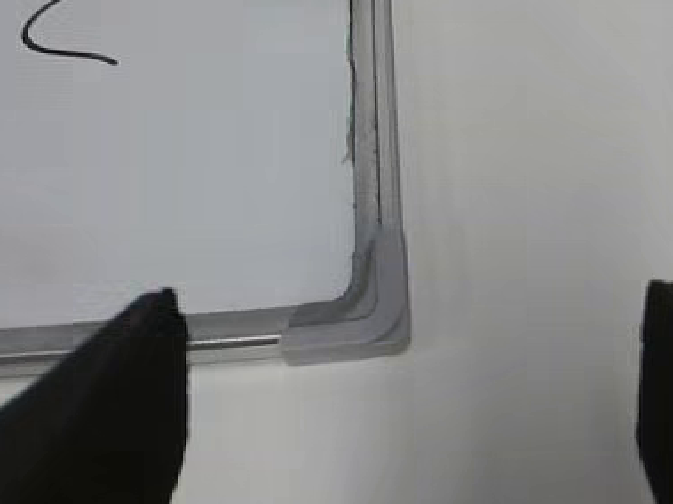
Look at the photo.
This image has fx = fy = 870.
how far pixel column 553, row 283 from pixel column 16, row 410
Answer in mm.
277
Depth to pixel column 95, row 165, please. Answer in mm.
398
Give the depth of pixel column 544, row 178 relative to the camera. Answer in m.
0.363
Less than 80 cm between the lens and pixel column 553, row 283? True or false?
true
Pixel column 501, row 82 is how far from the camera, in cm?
38.6
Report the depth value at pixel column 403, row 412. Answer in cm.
33.2
